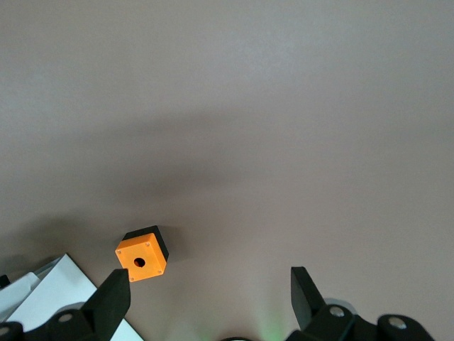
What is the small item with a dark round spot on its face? It's an orange and black block-shaped object with what looks like a hole in its orange face.
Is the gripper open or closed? It's open.
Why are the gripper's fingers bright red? They aren't red; they're black.
distance from fingertips to the orange box at pixel (142, 255)? 40.2 centimetres
